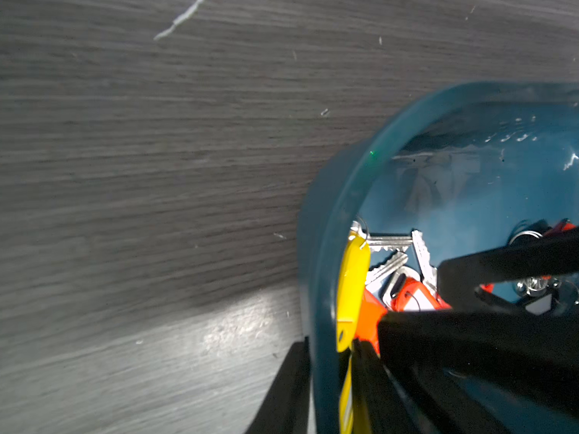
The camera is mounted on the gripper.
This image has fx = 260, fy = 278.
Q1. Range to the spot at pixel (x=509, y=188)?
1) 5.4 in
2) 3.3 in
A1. 1) 5.4 in

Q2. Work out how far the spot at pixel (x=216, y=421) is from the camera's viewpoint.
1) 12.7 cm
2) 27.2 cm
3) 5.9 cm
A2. 1) 12.7 cm

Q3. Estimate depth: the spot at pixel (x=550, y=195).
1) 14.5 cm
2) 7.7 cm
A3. 1) 14.5 cm

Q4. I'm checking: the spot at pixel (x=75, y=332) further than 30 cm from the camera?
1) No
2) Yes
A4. 1) No

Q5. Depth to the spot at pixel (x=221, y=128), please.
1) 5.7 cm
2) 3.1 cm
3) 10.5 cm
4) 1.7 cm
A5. 3) 10.5 cm

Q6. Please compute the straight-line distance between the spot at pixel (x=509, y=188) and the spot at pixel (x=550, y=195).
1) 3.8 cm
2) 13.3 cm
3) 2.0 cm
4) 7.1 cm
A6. 1) 3.8 cm

